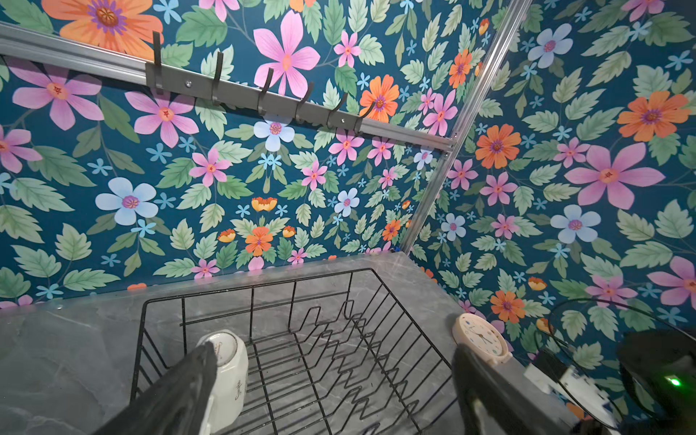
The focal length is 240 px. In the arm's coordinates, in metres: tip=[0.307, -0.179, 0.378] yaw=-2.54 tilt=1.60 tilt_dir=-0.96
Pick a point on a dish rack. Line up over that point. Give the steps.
Dish rack: at (332, 388)
Going straight down, the gripper lands: below the image
Offset right in the image ≈ 0.096 m
Offset up in the image ≈ 0.211 m
Image right, in the arm's axes = (cos(yaw), sin(yaw)) = (cos(-2.54), sin(-2.54)) = (-0.824, -0.566)
Image up, in the arm's axes = (-sin(yaw), cos(yaw)) = (0.566, -0.824)
Move = offset right * image right + offset up * image up = 0.096 * (-0.824, -0.566) + 0.211 * (0.566, -0.824) = (0.040, -0.228) m
New position = tip + move = (0.307, -0.179) + (0.040, -0.228) = (0.347, -0.407) m
Length of the move = sqrt(0.040^2 + (-0.228)^2) = 0.231 m
Lined up already (within 0.02 m)? 0.231 >= 0.02, so no
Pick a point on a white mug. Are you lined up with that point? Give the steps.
White mug: at (226, 402)
Going straight down, the gripper lands: below the image
Offset right in the image ≈ -0.063 m
Offset up in the image ≈ 0.125 m
Image right, in the arm's axes = (cos(yaw), sin(yaw)) = (cos(-2.54), sin(-2.54)) = (-0.824, -0.566)
Image up, in the arm's axes = (-sin(yaw), cos(yaw)) = (0.566, -0.824)
Move = offset right * image right + offset up * image up = -0.063 * (-0.824, -0.566) + 0.125 * (0.566, -0.824) = (0.123, -0.067) m
New position = tip + move = (0.307, -0.179) + (0.123, -0.067) = (0.430, -0.246) m
Length of the move = sqrt(0.123^2 + (-0.067)^2) = 0.140 m
Lined up (within 0.02 m)? 0.140 >= 0.02, so no
